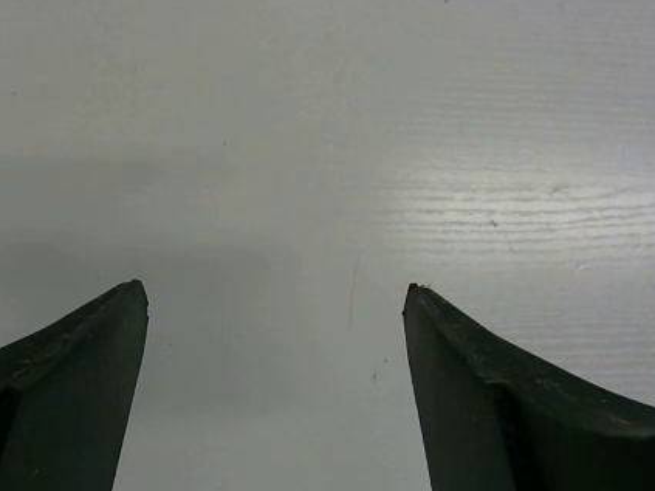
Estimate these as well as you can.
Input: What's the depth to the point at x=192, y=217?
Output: 29cm.
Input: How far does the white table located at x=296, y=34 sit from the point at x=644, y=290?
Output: 21cm.
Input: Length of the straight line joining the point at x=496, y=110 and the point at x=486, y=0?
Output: 5cm.
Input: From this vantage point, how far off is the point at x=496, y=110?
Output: 29cm.
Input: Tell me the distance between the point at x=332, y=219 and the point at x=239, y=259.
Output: 5cm.
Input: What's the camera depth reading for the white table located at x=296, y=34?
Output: 29cm.
